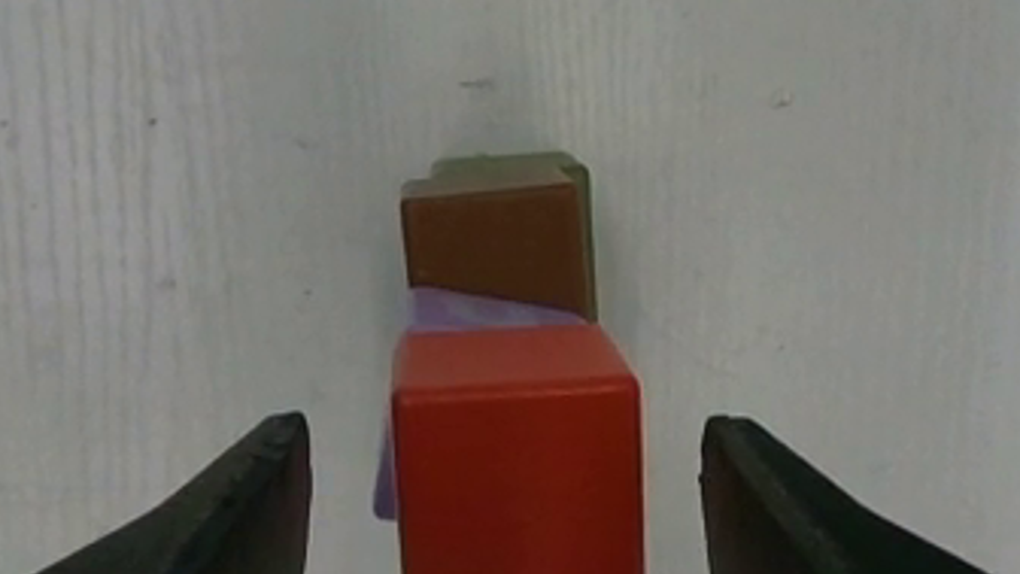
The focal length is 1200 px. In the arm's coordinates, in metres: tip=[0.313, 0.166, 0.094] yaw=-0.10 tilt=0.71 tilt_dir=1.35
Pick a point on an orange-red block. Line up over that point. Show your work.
Orange-red block: pixel (517, 496)
Where the gripper would land: (517, 414)
Gap right in the picture ~ -0.001 m
Gap up in the picture ~ -0.007 m
Picture right, in the arm's axes = (cos(yaw), sin(yaw)) = (cos(-0.10), sin(-0.10)) = (0.995, -0.100)
Picture up, in the arm's axes = (-sin(yaw), cos(yaw)) = (0.100, 0.995)
Move = gap right * picture right + gap up * picture up = -0.001 * (0.995, -0.100) + (-0.007) * (0.100, 0.995) = (-0.002, -0.007) m
Target = tip + move = (0.313, 0.166) + (-0.002, -0.007) = (0.311, 0.159) m
Distance to move = sqrt((-0.002)**2 + (-0.007)**2) = 0.007 m
Already lined up (within 0.02 m)? 0.007 < 0.02, so yes
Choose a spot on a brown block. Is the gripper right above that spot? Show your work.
Brown block: pixel (502, 244)
Where the gripper would land: (517, 414)
Gap right in the picture ~ 0.003 m
Gap up in the picture ~ 0.013 m
Picture right, in the arm's axes = (cos(yaw), sin(yaw)) = (cos(-0.10), sin(-0.10)) = (0.995, -0.100)
Picture up, in the arm's axes = (-sin(yaw), cos(yaw)) = (0.100, 0.995)
Move = gap right * picture right + gap up * picture up = 0.003 * (0.995, -0.100) + 0.013 * (0.100, 0.995) = (0.004, 0.013) m
Target = tip + move = (0.313, 0.166) + (0.004, 0.013) = (0.317, 0.179) m
Distance to move = sqrt(0.004**2 + 0.013**2) = 0.014 m
Lined up (within 0.02 m)? 0.014 < 0.02, so yes
